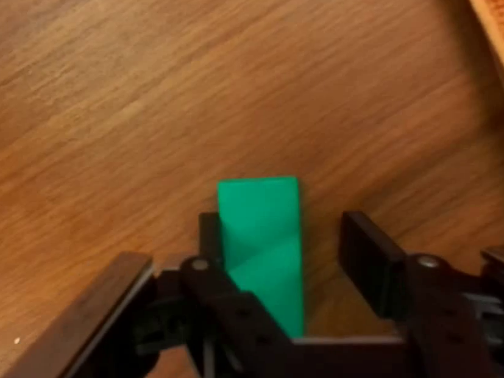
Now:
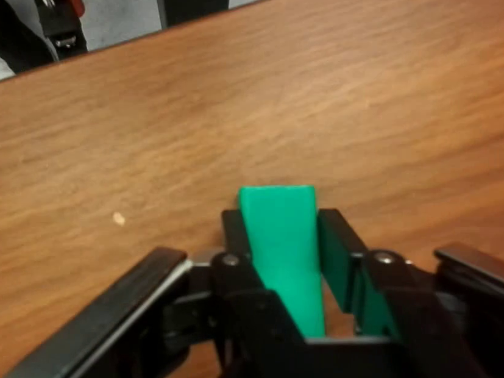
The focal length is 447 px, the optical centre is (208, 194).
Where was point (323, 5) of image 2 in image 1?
out of view
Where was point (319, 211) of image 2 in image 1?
moved
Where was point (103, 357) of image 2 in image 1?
on the gripper
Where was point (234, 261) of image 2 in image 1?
on the gripper
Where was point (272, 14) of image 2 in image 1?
out of view
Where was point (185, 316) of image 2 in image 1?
on the gripper
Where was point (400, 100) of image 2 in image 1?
out of view
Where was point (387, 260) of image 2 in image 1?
on the gripper
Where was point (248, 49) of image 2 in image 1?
out of view
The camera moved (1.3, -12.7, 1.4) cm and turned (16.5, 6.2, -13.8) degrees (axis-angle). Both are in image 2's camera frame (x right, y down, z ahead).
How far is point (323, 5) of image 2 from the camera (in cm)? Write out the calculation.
In image 1: out of view, so can't triangulate
Depth ~ 21.0 cm
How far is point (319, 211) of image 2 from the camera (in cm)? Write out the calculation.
In image 1: it moved, so can't triangulate
Depth ~ 17.5 cm
